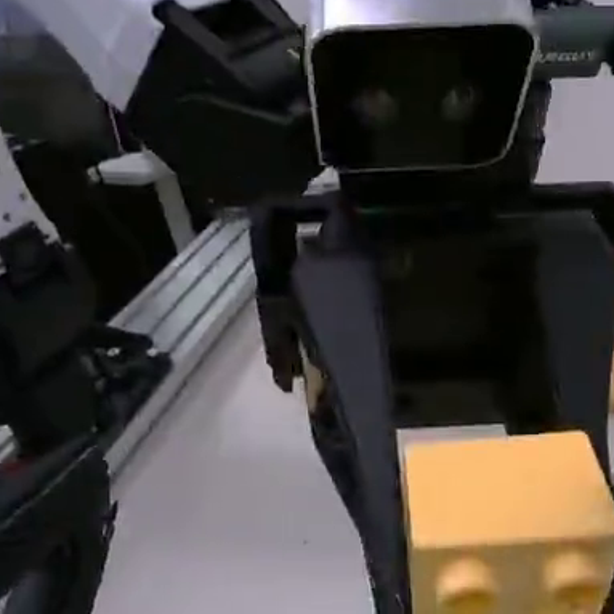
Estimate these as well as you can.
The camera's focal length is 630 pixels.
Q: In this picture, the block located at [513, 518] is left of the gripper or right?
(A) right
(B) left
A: A
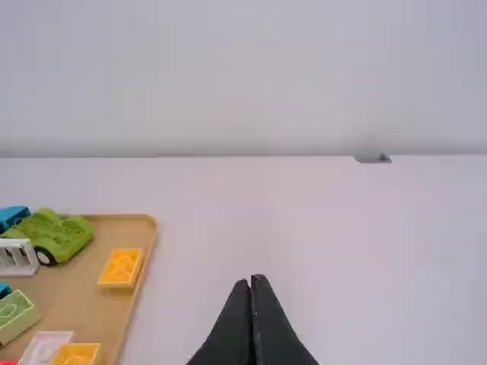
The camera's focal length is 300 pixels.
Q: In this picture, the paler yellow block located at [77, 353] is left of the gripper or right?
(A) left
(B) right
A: A
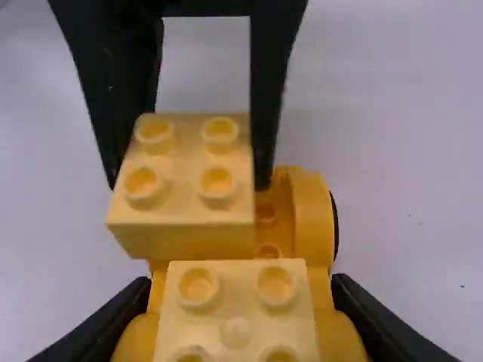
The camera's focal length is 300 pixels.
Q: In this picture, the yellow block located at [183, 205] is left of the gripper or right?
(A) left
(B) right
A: A
